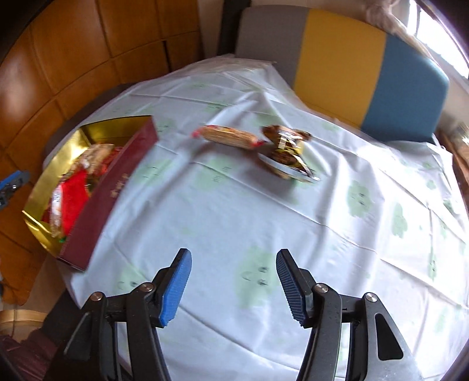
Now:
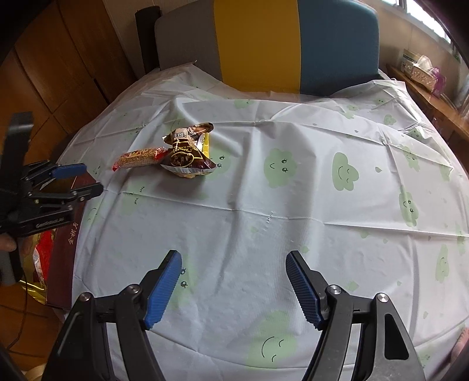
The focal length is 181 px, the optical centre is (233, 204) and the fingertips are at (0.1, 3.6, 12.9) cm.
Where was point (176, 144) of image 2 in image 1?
[283, 141]
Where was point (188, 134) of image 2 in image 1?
[291, 136]
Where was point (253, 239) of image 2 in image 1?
[331, 256]
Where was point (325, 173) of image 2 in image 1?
[388, 217]
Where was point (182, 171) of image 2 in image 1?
[282, 169]
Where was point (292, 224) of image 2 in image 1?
[361, 252]
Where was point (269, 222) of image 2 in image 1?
[345, 244]
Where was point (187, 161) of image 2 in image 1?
[291, 162]
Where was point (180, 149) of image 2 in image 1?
[287, 148]
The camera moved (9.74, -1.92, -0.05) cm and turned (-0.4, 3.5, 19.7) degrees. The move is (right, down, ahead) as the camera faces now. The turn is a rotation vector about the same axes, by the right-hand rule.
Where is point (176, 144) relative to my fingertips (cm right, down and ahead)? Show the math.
In image 1: (283, 141)
Lens distortion: too large to triangulate
Depth by eye ~ 22.6 cm
Right of the camera ~ -7.7 cm
Down from the camera ~ -8.1 cm
From the fingertips = (right, down, depth) - fingertips = (-7.7, -8.1, 22.6) - (0.1, 3.6, 12.9) = (-7.8, -11.7, 9.7) cm
Is that point where the fingertips would close? no
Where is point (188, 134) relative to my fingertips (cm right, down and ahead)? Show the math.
In image 1: (291, 136)
Lens distortion: too large to triangulate
Depth by eye ~ 24.2 cm
Right of the camera ~ -6.5 cm
Down from the camera ~ -10.1 cm
From the fingertips = (right, down, depth) - fingertips = (-6.5, -10.1, 24.2) - (0.1, 3.6, 12.9) = (-6.6, -13.7, 11.3) cm
Is that point where the fingertips would close? no
